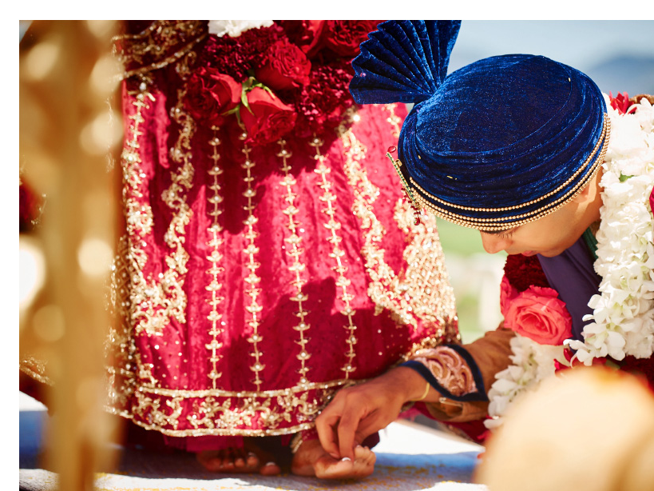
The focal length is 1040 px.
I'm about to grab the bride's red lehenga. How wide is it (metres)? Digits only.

0.53

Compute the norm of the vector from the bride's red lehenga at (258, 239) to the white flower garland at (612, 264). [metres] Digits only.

0.46

